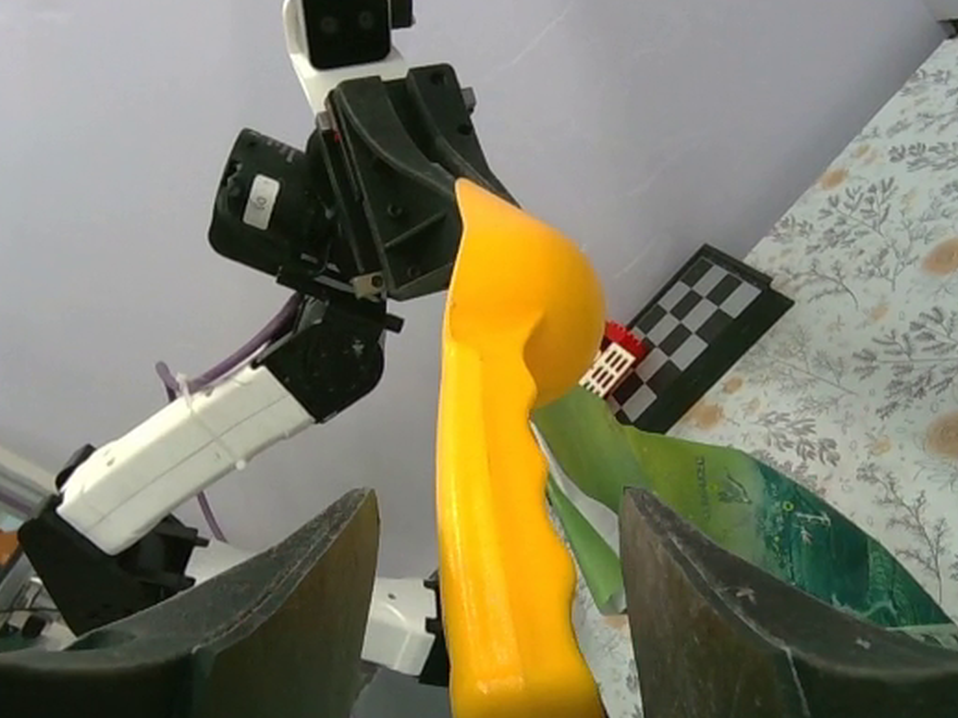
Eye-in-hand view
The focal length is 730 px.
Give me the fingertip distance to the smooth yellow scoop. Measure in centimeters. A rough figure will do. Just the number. 5
